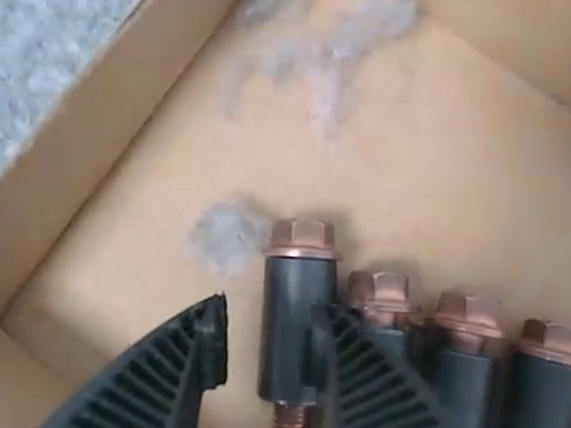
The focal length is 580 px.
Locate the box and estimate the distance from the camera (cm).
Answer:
(70, 183), 17.5 cm

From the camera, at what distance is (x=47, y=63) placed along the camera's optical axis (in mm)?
192

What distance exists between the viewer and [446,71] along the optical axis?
0.677ft

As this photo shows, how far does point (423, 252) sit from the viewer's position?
19.3 cm

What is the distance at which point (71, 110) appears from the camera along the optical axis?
157 millimetres

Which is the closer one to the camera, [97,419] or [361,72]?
[97,419]

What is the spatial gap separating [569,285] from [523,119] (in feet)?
0.194

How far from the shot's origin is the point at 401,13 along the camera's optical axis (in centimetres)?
20.5

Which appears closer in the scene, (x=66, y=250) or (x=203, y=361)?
(x=203, y=361)

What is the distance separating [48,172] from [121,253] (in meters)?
0.037

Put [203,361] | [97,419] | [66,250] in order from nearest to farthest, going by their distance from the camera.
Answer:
[97,419] → [203,361] → [66,250]

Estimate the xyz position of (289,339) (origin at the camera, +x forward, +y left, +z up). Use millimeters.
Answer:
(163, -1, -35)

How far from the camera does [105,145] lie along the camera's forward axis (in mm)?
180

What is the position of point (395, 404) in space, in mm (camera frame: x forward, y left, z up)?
(87, -17, -29)

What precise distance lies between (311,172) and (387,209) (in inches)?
1.12

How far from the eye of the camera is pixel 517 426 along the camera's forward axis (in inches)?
6.45

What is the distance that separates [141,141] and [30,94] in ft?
0.124

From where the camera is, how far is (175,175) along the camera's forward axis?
19.2cm
